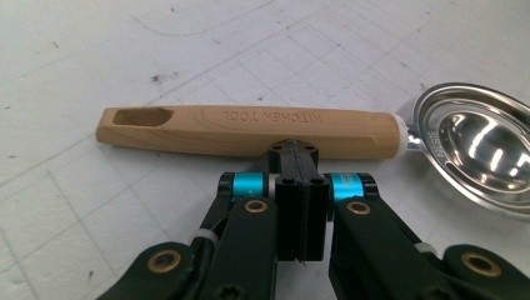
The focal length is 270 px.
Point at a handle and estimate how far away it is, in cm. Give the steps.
Location: (246, 130)
Endpoints: (98, 126), (406, 136)
Apparent size = √((406 − 98)² + (136 − 126)²) = 308 px
Real size ≈ 12.3 cm
Depth = focal length × real size / apparent size = 270 × 12.3 / 308 = 10.8 cm
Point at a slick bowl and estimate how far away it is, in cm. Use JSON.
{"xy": [480, 144], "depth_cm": 13.3}
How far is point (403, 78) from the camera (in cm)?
15.7
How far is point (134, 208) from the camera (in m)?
0.102
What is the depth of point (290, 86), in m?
0.143
